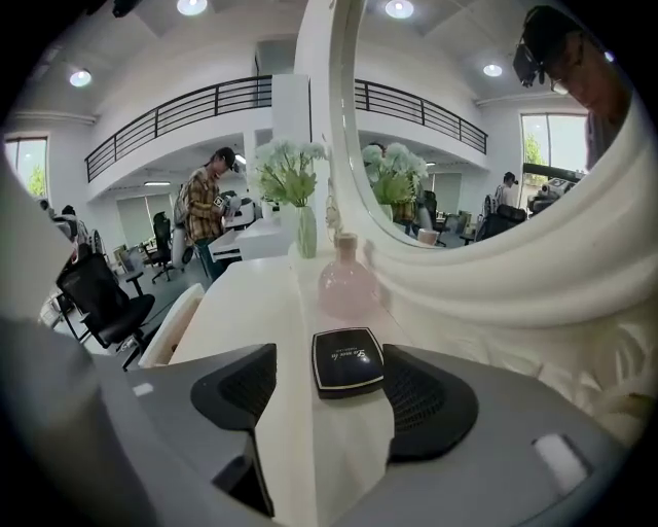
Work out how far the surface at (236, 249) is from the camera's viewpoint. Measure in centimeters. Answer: Maybe 112.9 cm.
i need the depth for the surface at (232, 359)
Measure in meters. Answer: Looks like 0.060 m.
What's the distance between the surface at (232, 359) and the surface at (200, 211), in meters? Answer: I get 1.581 m.
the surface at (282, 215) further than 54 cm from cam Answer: yes
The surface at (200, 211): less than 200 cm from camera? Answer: yes
